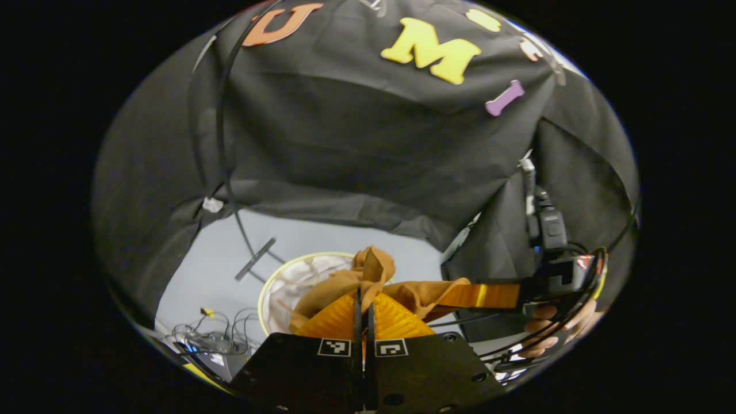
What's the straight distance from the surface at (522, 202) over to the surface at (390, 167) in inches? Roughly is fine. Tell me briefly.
Best guess: 28 inches.
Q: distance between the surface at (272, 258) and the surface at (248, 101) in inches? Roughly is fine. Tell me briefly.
32 inches
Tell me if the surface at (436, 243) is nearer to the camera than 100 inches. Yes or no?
Yes
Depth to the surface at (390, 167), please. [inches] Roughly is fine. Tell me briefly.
About 31 inches.
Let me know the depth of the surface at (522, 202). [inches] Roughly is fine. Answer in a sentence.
It's about 27 inches away.
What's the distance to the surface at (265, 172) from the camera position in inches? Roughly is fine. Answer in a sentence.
I'd say 30 inches.
